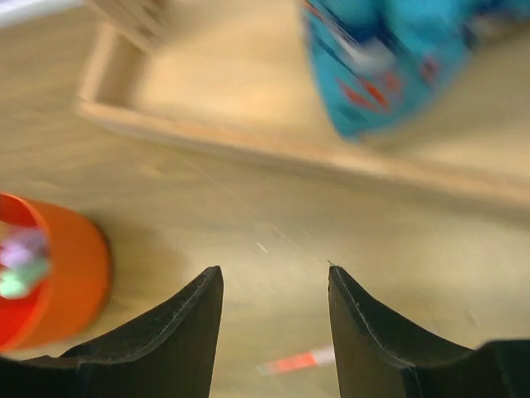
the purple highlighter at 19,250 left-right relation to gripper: Left.
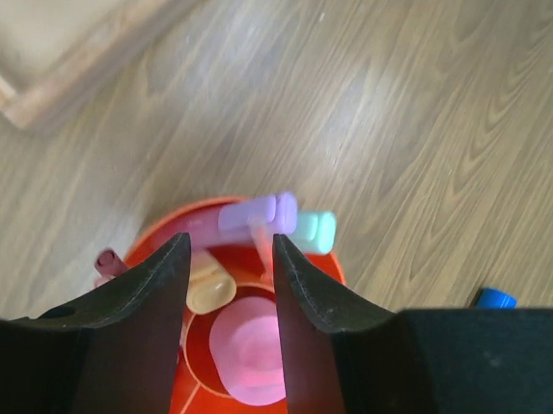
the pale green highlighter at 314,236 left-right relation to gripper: Right.
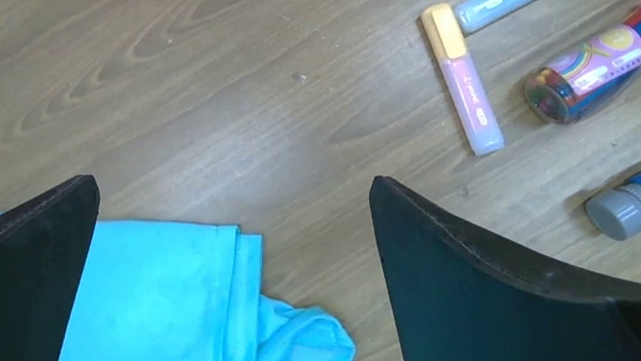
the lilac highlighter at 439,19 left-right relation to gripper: Right.
